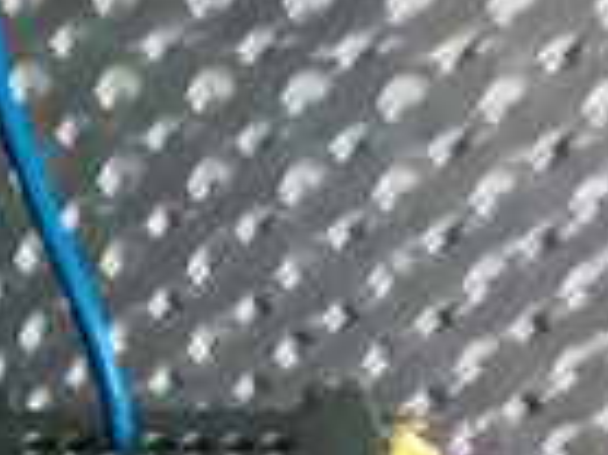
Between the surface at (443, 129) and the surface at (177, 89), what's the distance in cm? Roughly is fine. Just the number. 6
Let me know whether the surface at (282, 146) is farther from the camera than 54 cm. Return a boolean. False
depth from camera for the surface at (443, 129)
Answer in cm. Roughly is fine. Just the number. 28
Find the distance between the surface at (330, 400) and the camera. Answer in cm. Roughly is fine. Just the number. 13
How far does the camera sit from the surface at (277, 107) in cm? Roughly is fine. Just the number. 28
